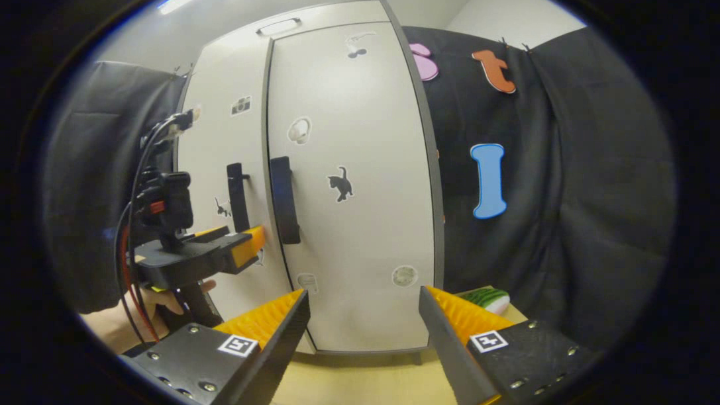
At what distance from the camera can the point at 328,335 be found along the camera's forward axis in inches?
14.32

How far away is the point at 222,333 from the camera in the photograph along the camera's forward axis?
0.212ft

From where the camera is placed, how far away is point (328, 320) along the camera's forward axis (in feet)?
1.166

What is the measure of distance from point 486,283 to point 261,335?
0.891 m

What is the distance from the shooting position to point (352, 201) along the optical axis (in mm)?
320

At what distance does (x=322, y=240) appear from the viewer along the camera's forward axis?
1.091 feet

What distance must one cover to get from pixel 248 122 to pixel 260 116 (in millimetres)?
25

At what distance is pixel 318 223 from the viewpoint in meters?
0.330

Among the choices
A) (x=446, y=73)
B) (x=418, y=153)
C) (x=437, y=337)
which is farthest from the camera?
(x=446, y=73)

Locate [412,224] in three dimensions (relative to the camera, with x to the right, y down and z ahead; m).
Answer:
(0.080, 0.038, 0.314)

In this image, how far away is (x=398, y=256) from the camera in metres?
0.323

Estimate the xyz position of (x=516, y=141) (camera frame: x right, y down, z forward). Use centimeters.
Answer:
(59.3, -26.6, 60.9)

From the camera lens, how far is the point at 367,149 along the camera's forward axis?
1.013ft

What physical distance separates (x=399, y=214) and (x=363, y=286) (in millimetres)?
155

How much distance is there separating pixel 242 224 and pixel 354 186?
0.614 ft

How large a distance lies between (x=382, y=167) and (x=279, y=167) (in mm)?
152

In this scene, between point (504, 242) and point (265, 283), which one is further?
point (504, 242)

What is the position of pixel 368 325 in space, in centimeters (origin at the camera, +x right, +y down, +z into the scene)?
(1.7, 27.4, 34.9)

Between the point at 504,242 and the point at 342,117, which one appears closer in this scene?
the point at 342,117

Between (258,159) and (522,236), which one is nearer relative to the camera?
(258,159)

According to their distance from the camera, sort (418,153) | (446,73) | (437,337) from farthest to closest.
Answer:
(446,73)
(418,153)
(437,337)

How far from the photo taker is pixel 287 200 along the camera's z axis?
29.5 centimetres

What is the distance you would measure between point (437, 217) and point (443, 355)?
0.250 metres
